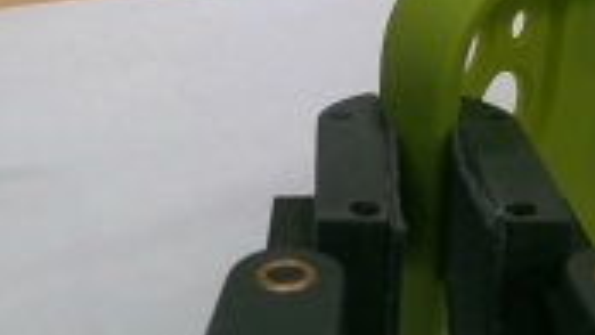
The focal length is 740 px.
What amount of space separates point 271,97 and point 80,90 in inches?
3.38

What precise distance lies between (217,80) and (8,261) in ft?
0.421

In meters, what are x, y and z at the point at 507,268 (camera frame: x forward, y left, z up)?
(0.070, -0.020, -0.009)

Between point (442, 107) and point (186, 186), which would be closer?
point (442, 107)

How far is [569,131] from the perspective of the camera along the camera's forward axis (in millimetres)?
126

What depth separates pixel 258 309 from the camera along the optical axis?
6.5cm

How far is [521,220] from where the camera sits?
69mm

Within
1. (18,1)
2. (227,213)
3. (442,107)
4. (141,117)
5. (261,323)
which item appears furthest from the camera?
(18,1)

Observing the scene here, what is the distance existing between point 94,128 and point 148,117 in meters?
0.023

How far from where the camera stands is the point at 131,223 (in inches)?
10.88

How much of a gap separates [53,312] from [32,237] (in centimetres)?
3.6

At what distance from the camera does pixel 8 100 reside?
33.0cm

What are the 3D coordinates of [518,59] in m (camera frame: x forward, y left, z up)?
(0.106, -0.032, 0.016)

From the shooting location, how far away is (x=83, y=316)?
0.806 ft

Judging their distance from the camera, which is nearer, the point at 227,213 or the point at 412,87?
the point at 412,87

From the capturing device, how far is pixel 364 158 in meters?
0.087

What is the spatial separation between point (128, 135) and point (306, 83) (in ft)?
0.279

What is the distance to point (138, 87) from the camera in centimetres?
34.1

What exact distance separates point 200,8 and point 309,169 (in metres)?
0.137

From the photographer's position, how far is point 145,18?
38.4 centimetres

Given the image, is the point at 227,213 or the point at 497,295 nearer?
the point at 497,295

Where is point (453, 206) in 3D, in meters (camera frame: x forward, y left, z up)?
(0.085, -0.018, -0.004)

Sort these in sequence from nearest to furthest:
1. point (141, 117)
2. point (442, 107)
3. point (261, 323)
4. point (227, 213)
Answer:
point (261, 323) → point (442, 107) → point (227, 213) → point (141, 117)
